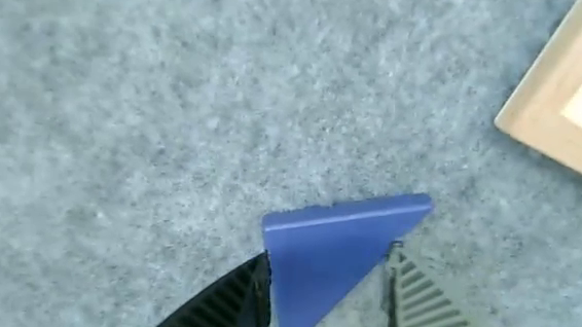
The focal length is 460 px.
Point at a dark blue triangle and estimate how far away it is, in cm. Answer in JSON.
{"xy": [327, 252], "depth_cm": 12.9}
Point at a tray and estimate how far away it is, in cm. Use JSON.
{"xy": [554, 98], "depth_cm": 11.4}
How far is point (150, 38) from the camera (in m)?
0.106
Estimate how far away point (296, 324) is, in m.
0.142
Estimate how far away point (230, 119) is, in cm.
11.7
